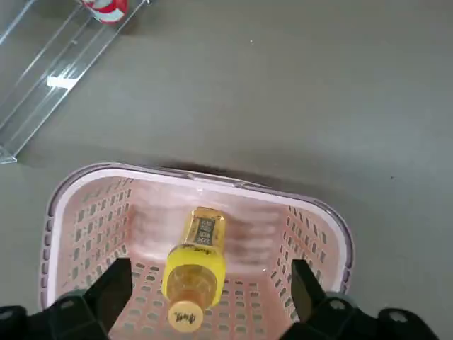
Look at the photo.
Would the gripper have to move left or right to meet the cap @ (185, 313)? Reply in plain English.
With respect to the fingers, the cap @ (185, 313) is located on the left.
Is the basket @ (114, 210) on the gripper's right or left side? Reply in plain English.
Measured against the claw, the basket @ (114, 210) lies left.
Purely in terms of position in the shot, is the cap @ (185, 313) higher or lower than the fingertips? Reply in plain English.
In the shot, the cap @ (185, 313) appears lower than the fingertips.
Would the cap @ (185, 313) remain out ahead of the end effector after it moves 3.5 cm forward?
yes
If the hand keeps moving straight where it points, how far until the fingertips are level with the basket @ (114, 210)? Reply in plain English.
The approach-axis offset between the TCP and the basket @ (114, 210) is 8.2 in.
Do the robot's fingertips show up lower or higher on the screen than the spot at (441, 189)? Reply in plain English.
In the picture, the robot's fingertips appear lower than the spot at (441, 189).
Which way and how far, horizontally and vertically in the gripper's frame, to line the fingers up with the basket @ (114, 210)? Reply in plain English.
To center the basket @ (114, 210) on the tool axis, the gripper moves 5.8 in left and 1.0 in down.
